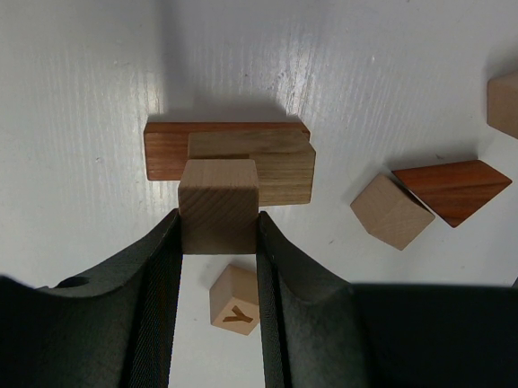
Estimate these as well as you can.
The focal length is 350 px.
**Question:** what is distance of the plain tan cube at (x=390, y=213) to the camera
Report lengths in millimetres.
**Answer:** 205

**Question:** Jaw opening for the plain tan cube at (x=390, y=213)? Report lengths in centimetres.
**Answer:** 4.1

